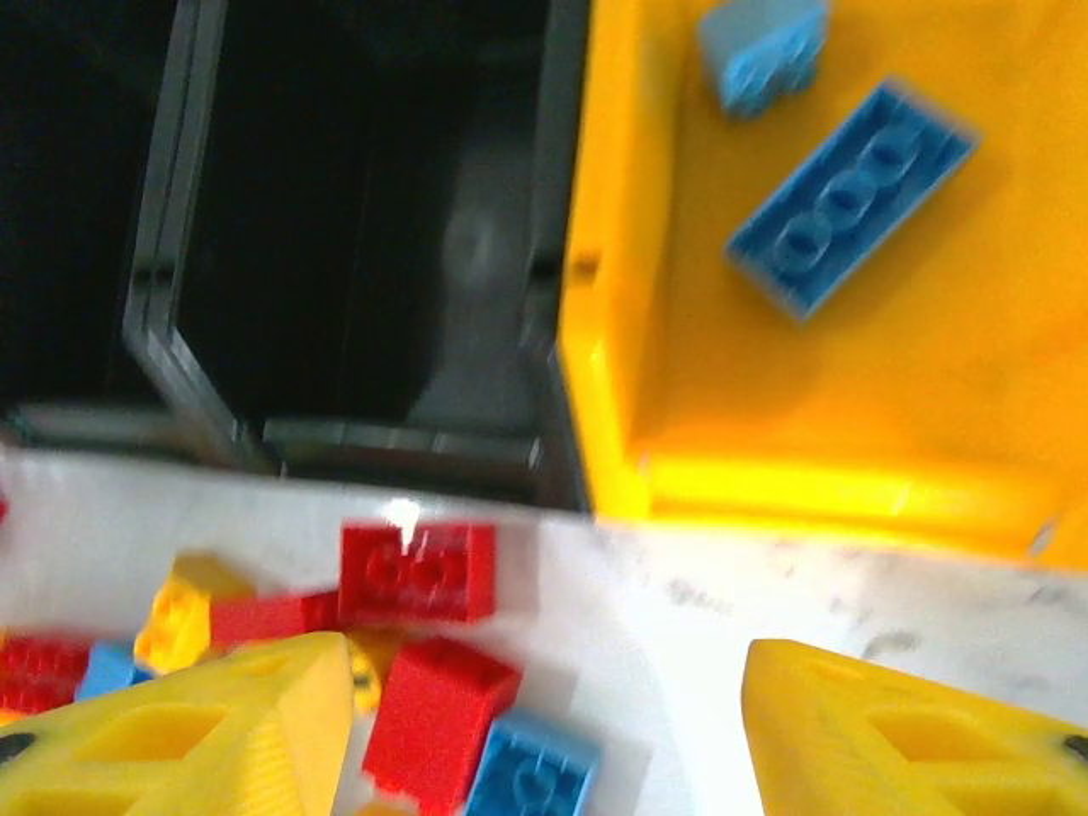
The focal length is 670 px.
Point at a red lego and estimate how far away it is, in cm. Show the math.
Pixel: (447, 689)
Endpoints: (383, 699), (481, 747)
Size in pixels = √((481 - 383)² + (747 - 699)²) = 109 px
Actual size ≈ 3.3 cm
Depth = focal length × actual size / size in pixels = 670 × 3.3 / 109 = 20.3 cm
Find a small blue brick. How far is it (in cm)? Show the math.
Pixel: (893, 152)
Endpoints: (762, 286), (932, 113)
Size in pixels = √((932 - 762)² + (286 - 113)²) = 243 px
Actual size ≈ 6.4 cm
Depth = focal length × actual size / size in pixels = 670 × 6.4 / 243 = 17.6 cm
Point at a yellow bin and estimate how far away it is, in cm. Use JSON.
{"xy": [915, 415], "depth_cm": 19.0}
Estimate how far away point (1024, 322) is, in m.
0.182
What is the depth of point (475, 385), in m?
0.235
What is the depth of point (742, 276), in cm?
21.0
